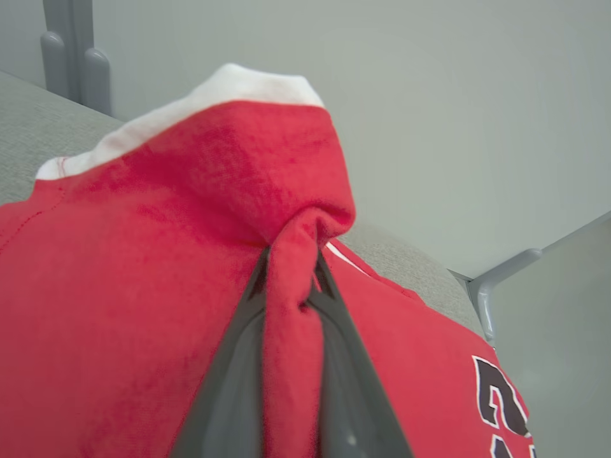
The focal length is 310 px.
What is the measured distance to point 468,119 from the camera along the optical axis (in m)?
0.505

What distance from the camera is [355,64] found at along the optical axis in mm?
458

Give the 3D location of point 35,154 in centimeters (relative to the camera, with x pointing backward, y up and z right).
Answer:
(-18.6, 4.9, -17.6)

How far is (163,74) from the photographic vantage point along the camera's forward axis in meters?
0.481

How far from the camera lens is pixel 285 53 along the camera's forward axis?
0.450 metres

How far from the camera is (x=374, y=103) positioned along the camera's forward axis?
19.69 inches

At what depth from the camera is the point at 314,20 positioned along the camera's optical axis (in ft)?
1.370

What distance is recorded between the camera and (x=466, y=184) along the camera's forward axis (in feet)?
1.969

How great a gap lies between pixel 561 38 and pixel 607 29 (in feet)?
0.170

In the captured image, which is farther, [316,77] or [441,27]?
[316,77]

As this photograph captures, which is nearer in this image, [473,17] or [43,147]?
[43,147]

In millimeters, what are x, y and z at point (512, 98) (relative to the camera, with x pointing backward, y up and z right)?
(-471, 189, 297)

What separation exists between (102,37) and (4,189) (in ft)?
1.352

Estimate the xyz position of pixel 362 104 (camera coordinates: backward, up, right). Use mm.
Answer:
(-503, 196, 89)

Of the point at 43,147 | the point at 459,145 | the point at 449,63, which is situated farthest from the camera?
the point at 459,145

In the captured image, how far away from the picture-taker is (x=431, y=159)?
0.570 metres

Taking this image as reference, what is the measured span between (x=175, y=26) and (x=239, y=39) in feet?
0.307

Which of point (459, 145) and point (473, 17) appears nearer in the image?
point (473, 17)

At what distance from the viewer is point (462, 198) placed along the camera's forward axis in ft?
2.064

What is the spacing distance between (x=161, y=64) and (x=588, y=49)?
23.35 inches

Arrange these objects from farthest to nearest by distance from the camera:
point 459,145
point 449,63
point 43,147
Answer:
point 459,145 → point 449,63 → point 43,147

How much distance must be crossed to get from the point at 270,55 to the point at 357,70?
12.8 centimetres

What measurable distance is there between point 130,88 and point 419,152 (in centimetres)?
50.6
